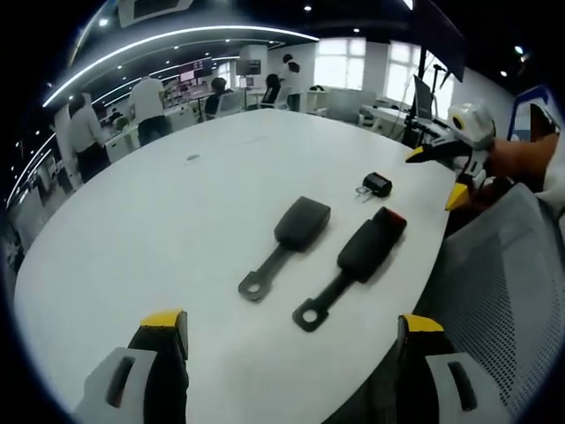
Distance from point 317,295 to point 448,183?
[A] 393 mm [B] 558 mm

B

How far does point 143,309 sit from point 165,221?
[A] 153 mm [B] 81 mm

A

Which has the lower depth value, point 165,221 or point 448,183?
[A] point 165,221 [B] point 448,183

A

